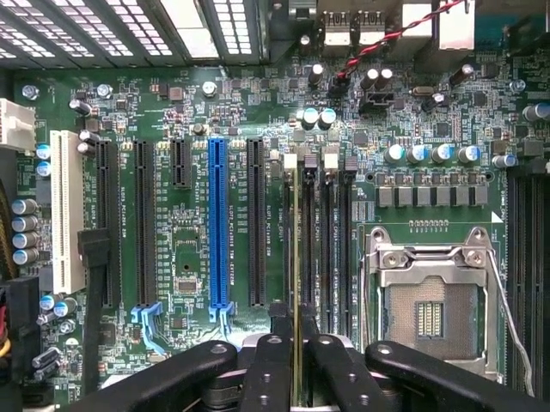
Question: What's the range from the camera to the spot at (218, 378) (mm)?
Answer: 93 mm.

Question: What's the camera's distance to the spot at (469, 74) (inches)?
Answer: 7.0 in.

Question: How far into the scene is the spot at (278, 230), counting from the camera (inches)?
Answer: 7.5 in.

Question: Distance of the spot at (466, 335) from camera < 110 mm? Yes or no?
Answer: No.

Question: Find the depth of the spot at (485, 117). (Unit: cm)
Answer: 18.9 cm.

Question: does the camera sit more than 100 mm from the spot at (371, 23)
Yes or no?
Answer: Yes.

